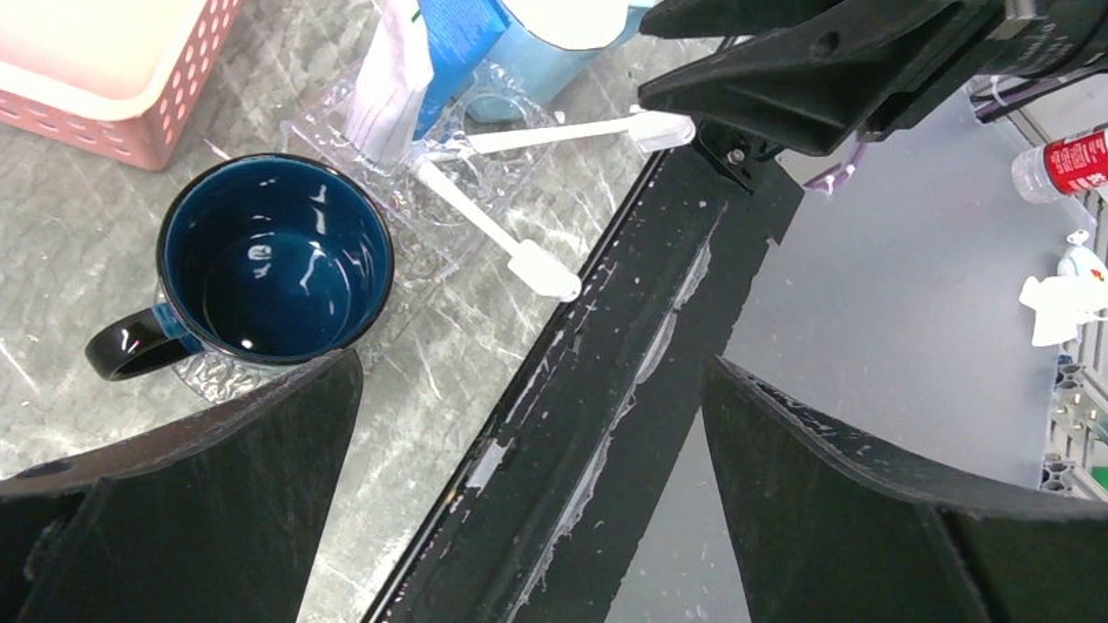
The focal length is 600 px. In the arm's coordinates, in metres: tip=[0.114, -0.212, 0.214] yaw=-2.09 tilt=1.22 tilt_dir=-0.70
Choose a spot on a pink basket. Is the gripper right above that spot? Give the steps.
Pink basket: at (131, 120)
Going straight down, the gripper lands at: (380, 423)
Offset right in the image ≈ -0.123 m
Offset up in the image ≈ 0.109 m
Image right, in the arm's axes = (cos(yaw), sin(yaw)) = (cos(-2.09), sin(-2.09)) = (-0.496, -0.868)
Image up, in the arm's axes = (-sin(yaw), cos(yaw)) = (0.868, -0.496)
Move = offset right * image right + offset up * image up = -0.123 * (-0.496, -0.868) + 0.109 * (0.868, -0.496) = (0.156, 0.053) m
Goal = tip + move = (0.114, -0.212) + (0.156, 0.053) = (0.270, -0.159) m
Distance to move = sqrt(0.156^2 + 0.053^2) = 0.165 m
Lined up (within 0.02 m)? 0.165 >= 0.02, so no
